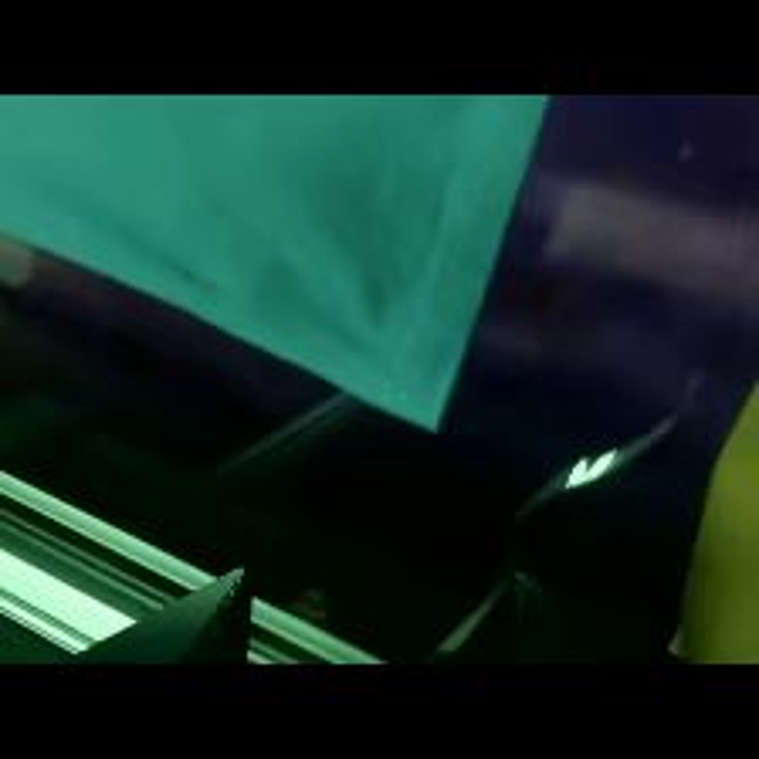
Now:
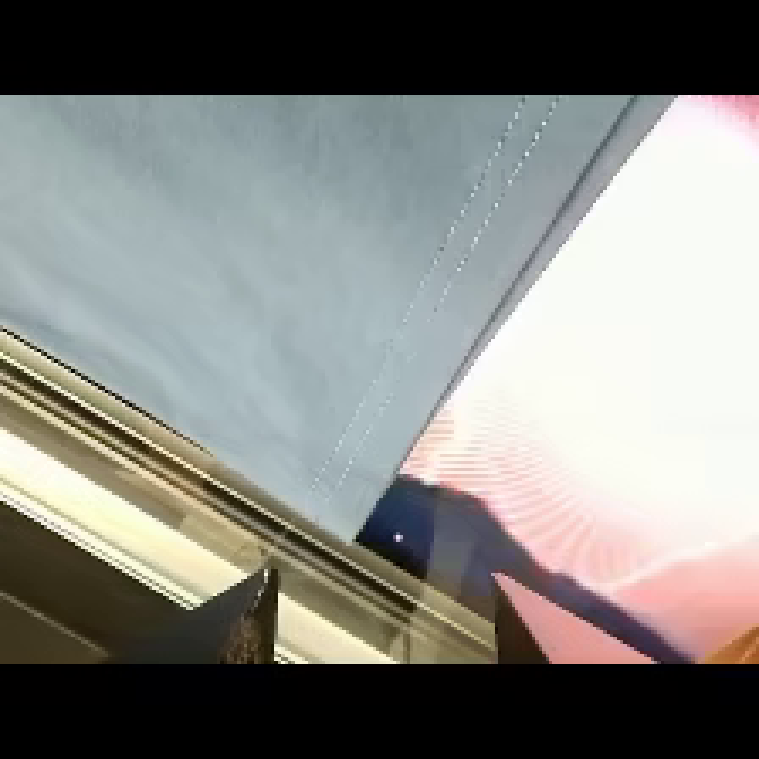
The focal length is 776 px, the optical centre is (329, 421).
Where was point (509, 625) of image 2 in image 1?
on the gripper
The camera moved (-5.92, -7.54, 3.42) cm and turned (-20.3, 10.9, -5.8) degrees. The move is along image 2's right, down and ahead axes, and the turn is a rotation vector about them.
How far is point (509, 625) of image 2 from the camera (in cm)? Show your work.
Same point in image 1: it moves with the camera, so can't triangulate
Depth by eye ~ 17.4 cm
